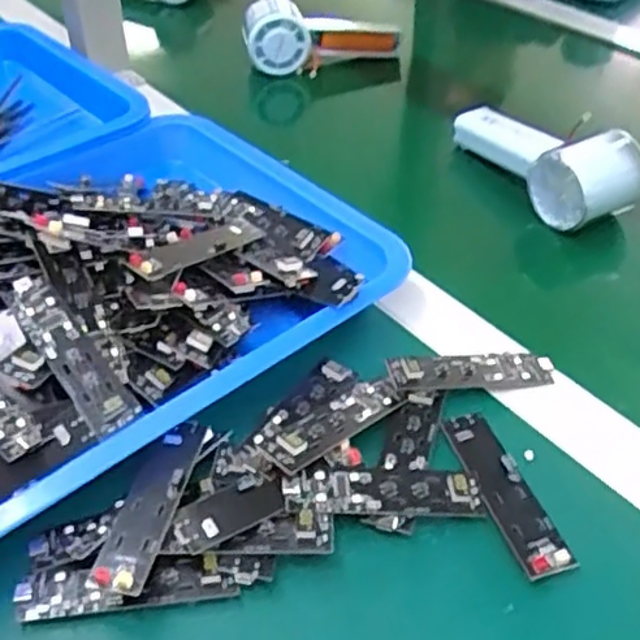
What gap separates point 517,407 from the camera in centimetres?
40.9

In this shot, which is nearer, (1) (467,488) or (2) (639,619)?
(2) (639,619)

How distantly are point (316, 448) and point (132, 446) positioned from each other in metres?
0.09

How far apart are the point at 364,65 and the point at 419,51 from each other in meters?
0.22

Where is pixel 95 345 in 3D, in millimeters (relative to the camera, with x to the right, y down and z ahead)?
(-112, 13, 382)

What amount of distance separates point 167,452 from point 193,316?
8.0cm

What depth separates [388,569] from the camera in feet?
1.12

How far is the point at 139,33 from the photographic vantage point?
0.87 m

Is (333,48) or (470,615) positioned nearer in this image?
(470,615)

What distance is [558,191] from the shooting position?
514 millimetres

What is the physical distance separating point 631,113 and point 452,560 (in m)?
0.71

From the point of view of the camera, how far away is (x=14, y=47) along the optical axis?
2.246ft

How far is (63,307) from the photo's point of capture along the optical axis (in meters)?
0.38

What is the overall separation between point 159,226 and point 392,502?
23.0cm

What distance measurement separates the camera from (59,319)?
0.38m

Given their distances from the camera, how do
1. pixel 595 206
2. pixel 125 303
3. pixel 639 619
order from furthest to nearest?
1. pixel 595 206
2. pixel 125 303
3. pixel 639 619

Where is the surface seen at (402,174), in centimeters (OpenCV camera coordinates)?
(11.4, -20.1, 105.5)

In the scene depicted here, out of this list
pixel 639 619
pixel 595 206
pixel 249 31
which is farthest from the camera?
pixel 249 31

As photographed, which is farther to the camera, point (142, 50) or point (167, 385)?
point (142, 50)

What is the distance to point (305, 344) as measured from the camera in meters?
0.41

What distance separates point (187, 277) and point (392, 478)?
159 mm

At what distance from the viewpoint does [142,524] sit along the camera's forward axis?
33.6cm

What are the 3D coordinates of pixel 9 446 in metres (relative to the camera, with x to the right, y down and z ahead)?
(-0.137, 0.056, 0.339)
